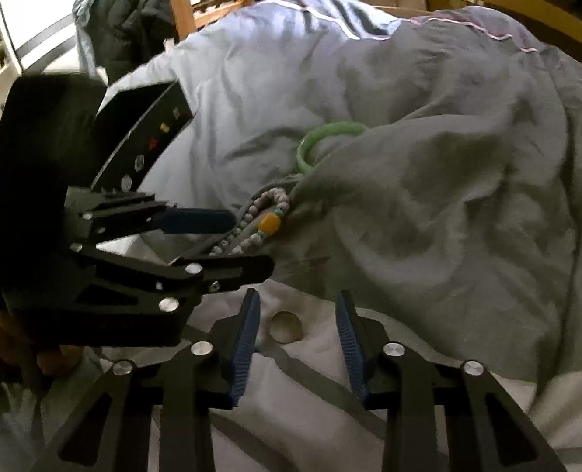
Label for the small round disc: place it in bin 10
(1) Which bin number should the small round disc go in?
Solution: Bin 10
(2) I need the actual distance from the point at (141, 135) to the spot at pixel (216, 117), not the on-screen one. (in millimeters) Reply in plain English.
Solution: The real-world distance between the point at (141, 135) and the spot at pixel (216, 117) is approximately 89 millimetres.
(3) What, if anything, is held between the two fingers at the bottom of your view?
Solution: Nothing is held between them; they are open above the fabric.
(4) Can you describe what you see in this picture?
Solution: Two black gripper fingers point at rumpled grey and white fabric with a small round disc on it, while another black robotic gripper on the left is near a grey beaded loop with an orange piece, and a green curved object lies behind.
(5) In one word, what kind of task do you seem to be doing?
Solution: Grasping
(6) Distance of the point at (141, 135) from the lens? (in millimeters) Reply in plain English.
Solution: The camera sees the point at (141, 135) at a depth of 237 millimetres.
